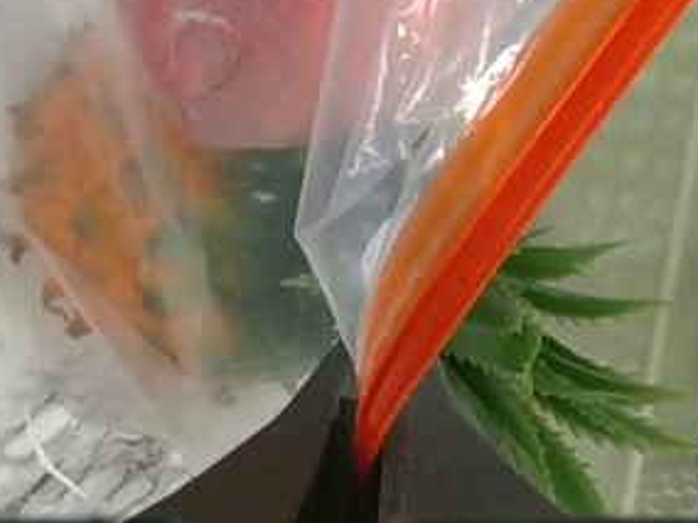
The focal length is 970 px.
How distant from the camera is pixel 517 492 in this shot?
0.084m

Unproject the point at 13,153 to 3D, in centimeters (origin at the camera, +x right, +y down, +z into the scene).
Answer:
(-9.5, -3.1, 28.0)

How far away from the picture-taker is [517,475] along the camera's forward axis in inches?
3.49

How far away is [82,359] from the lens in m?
0.305

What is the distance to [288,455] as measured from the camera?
0.095 metres

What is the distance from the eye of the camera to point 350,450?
0.100m

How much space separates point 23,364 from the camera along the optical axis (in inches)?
11.76

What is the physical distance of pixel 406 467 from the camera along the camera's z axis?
90 mm

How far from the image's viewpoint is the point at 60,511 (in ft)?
1.026

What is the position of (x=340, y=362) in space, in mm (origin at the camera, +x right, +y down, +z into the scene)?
(-1, 13, 127)

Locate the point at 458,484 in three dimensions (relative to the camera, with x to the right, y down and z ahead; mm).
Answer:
(10, 20, 86)

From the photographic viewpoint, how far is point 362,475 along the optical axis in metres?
0.090
